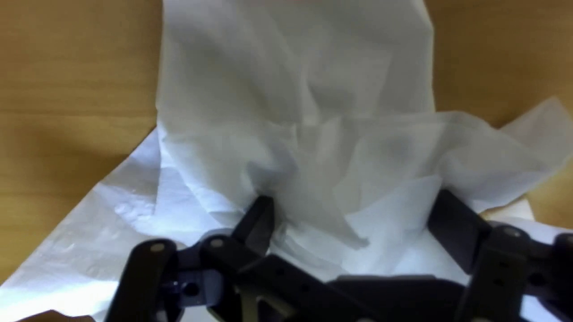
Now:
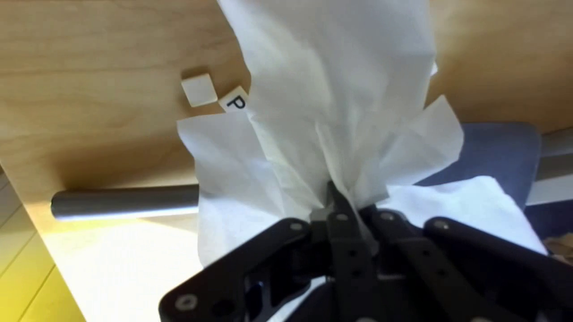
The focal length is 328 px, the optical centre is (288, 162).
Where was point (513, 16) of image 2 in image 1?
out of view
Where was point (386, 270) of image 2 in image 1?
on the gripper
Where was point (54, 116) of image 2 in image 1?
[14, 246]
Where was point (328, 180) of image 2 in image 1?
moved
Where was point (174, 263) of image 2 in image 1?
out of view
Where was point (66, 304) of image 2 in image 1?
out of view
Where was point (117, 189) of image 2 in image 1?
out of view
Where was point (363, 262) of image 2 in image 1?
on the gripper
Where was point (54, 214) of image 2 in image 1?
out of view
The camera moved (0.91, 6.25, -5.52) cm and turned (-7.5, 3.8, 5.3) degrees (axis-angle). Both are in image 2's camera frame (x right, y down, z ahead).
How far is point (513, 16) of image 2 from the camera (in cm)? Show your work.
In image 1: out of view, so can't triangulate
Depth ≈ 21.1 cm
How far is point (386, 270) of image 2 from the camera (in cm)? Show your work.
In image 1: it moves with the camera, so can't triangulate
Depth ≈ 11.1 cm
